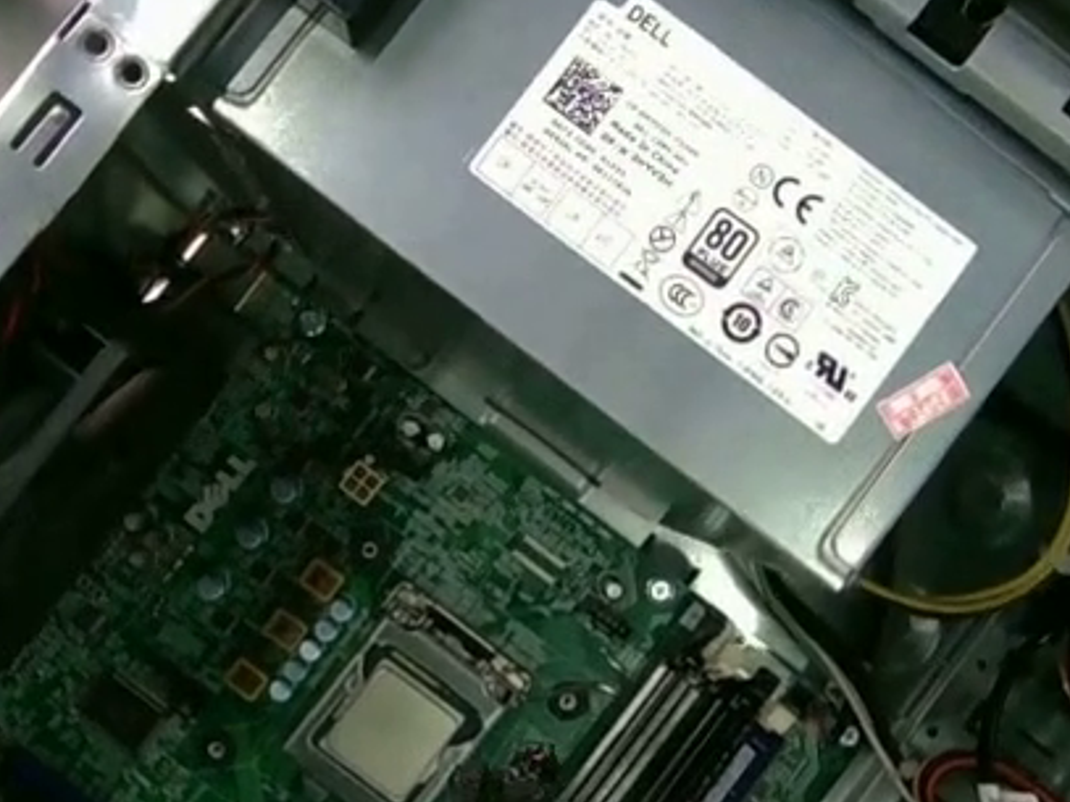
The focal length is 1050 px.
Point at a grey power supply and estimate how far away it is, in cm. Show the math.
Position in the image: (703, 259)
Edges: (412, 16), (959, 421)
Apparent span = √((959 − 412)² + (421 − 16)²) = 681 px
Actual span ≈ 11.5 cm
Distance = focal length × actual span ÷ apparent span = 1050 × 11.5 ÷ 681 = 17.7 cm
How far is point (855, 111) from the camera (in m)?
0.18
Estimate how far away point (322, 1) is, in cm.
16.7
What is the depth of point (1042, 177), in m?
0.18
